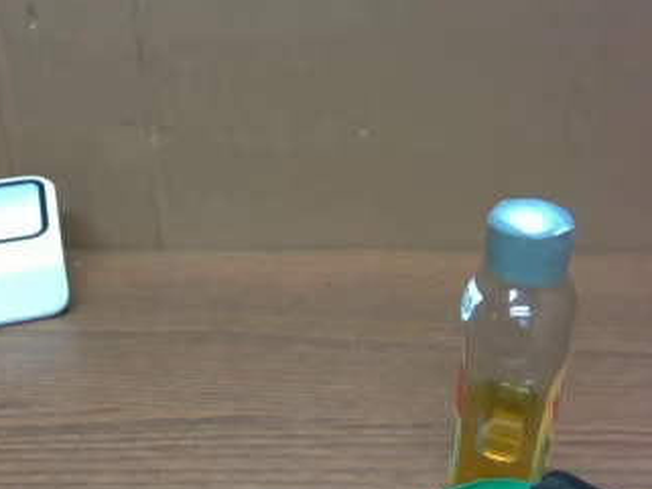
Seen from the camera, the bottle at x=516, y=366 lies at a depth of 28.2 cm.
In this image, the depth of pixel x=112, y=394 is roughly 42.4 cm.
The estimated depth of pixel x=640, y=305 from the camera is 54.8 cm.
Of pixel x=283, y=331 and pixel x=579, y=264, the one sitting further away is pixel x=579, y=264.
